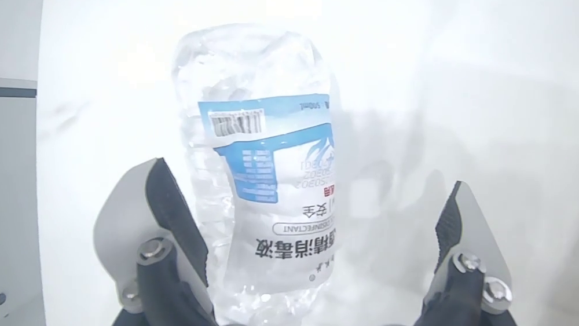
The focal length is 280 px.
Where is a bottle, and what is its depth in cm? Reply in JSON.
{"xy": [251, 87], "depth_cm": 10.8}
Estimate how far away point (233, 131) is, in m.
0.111
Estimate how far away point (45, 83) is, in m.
0.173
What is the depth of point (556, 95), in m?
0.155
